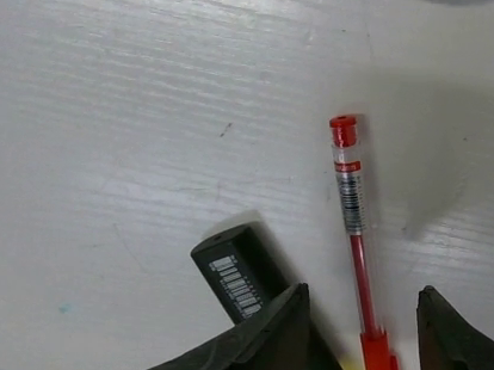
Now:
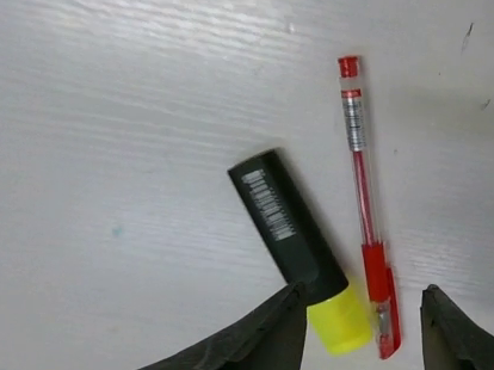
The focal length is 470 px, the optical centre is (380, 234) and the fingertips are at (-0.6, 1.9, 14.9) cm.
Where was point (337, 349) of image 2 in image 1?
out of view
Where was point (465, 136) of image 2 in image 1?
out of view
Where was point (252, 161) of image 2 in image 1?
[221, 244]
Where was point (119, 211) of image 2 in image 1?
[64, 290]
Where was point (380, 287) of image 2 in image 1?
out of view
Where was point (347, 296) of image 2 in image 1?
out of view
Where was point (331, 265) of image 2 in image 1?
[324, 357]
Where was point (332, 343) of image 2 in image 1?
out of view
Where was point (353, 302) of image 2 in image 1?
out of view
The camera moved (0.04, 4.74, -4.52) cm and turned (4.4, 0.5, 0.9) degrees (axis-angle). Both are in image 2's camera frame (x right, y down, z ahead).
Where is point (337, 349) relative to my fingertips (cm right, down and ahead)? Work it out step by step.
Match in image 1: out of view, so can't triangulate
Depth by eye ~ 23.3 cm
Right of the camera = (x - centre x) * depth / focal length = (337 - 380) * 23.3 / 470 = -2.1 cm
Down from the camera = (y - centre y) * depth / focal length = (349 - 234) * 23.3 / 470 = 5.7 cm
From the fingertips = (right, down, depth) - fingertips = (-2.1, 5.7, 23.3) - (-0.6, 1.9, 14.9) = (-1.5, 3.8, 8.4) cm
Between the fingers? no
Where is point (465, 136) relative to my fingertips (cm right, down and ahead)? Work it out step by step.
Match in image 1: out of view, so can't triangulate
Depth by eye ~ 20.5 cm
Right of the camera = (x - centre x) * depth / focal length = (465 - 380) * 20.5 / 470 = 3.7 cm
Down from the camera = (y - centre y) * depth / focal length = (136 - 234) * 20.5 / 470 = -4.3 cm
From the fingertips = (right, down, depth) - fingertips = (3.7, -4.3, 20.5) - (-0.6, 1.9, 14.9) = (4.3, -6.2, 5.6) cm
Between the fingers? no
